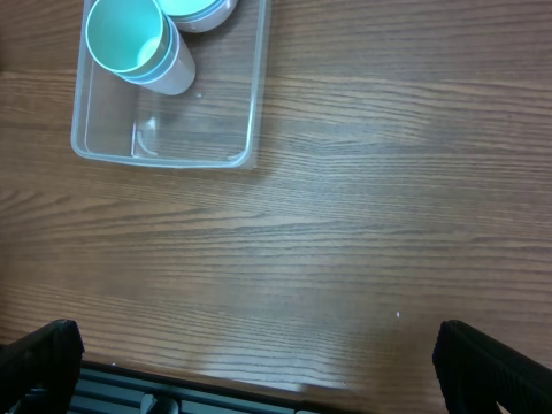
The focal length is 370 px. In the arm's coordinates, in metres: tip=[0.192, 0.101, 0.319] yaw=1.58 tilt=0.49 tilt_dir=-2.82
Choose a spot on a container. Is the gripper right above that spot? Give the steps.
Container: pixel (144, 128)
Spot straight below the gripper: (300, 246)
Gap right in the picture ≈ -0.193 m
Gap up in the picture ≈ 0.142 m
Picture right, in the arm's axes = (cos(yaw), sin(yaw)) = (cos(1.58), sin(1.58)) = (-0.009, 1.000)
Picture up, in the arm's axes = (-sin(yaw), cos(yaw)) = (-1.000, -0.009)
Move = gap right × picture right + gap up × picture up = -0.193 × (-0.009, 1.000) + 0.142 × (-1.000, -0.009) = (-0.140, -0.194) m
Target = tip + move = (0.192, 0.101) + (-0.140, -0.194) = (0.052, -0.093) m
Length of the move = √((-0.140)² + (-0.194)²) = 0.239 m
Lined up (within 0.02 m)? 0.239 ≥ 0.02, so no
